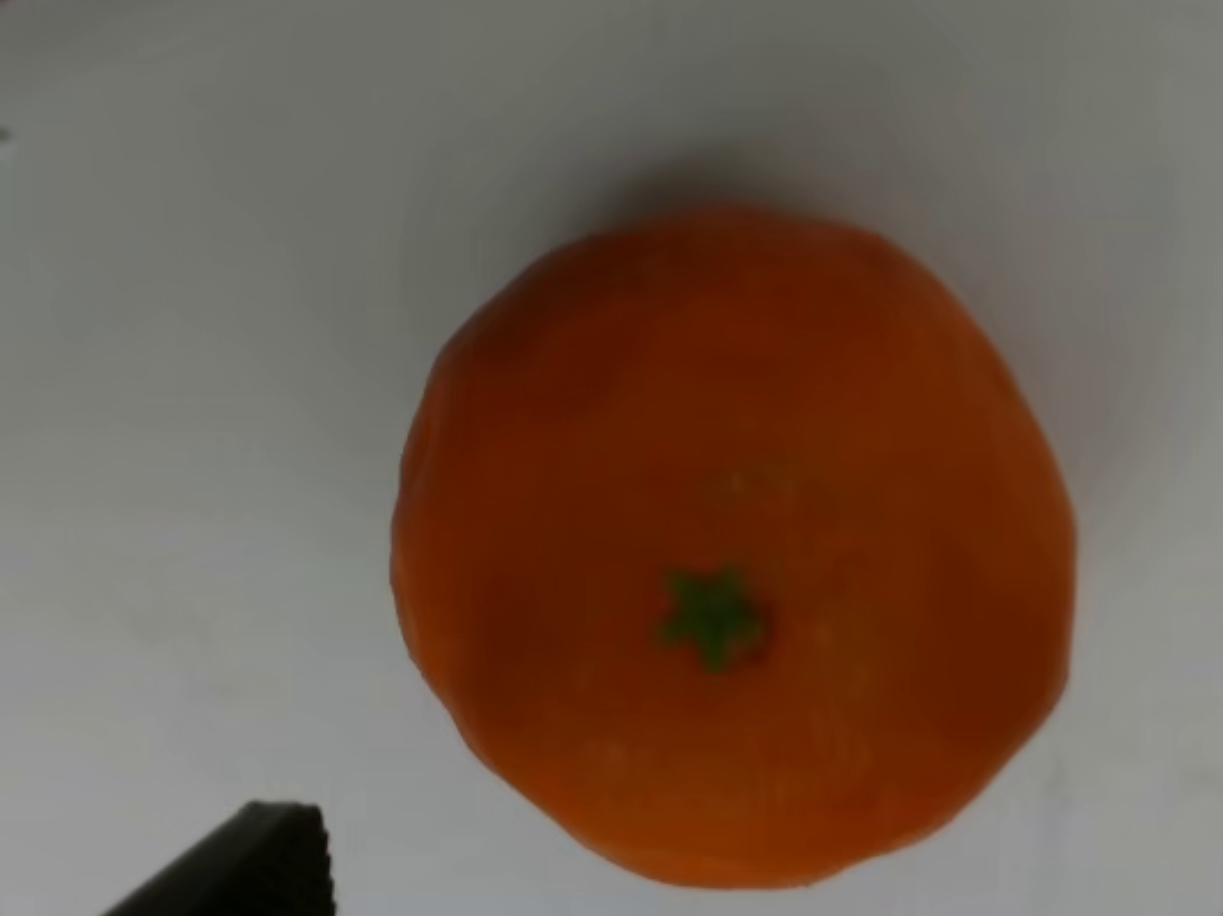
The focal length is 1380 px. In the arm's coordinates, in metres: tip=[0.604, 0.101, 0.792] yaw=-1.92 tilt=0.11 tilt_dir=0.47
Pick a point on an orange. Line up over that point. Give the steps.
Orange: at (734, 541)
Where the gripper would land: (787, 782)
Gap right in the picture ≈ -0.005 m
Gap up in the picture ≈ 0.024 m
Picture right, in the arm's axes = (cos(yaw), sin(yaw)) = (cos(-1.92), sin(-1.92)) = (-0.342, -0.940)
Picture up, in the arm's axes = (-sin(yaw), cos(yaw)) = (0.940, -0.342)
Move = gap right · picture right + gap up · picture up = -0.005 · (-0.342, -0.940) + 0.024 · (0.940, -0.342) = (0.024, -0.004) m
Goal = tip + move = (0.604, 0.101) + (0.024, -0.004) = (0.628, 0.097) m
Distance to move = √(0.024² + (-0.004)²) = 0.024 m
Already lined up (within 0.02 m)? 0.024 ≥ 0.02, so no
